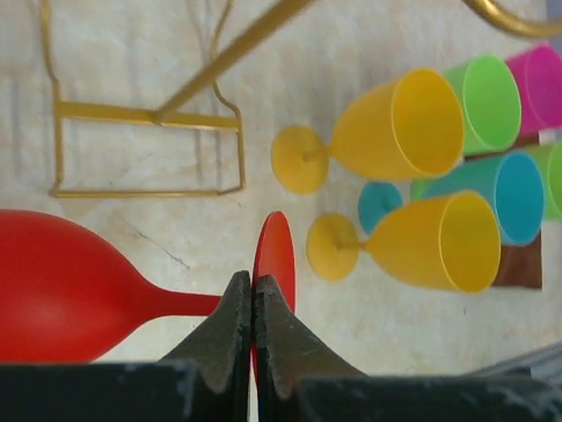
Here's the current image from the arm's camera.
Compared with the surface at (x=267, y=109), is the surface at (x=447, y=45) farther from the camera? yes
Compared with the surface at (x=263, y=256), is the surface at (x=531, y=223) farther from the camera? yes
Compared with the surface at (x=26, y=222), is the surface at (x=398, y=203) farther from the camera? yes
Give me the range from the camera to the surface at (x=385, y=9). Round it. 58 centimeters
Estimate, in the real 3D scene, the distance from the surface at (x=447, y=45) to the surface at (x=26, y=222). Round it. 62 centimeters
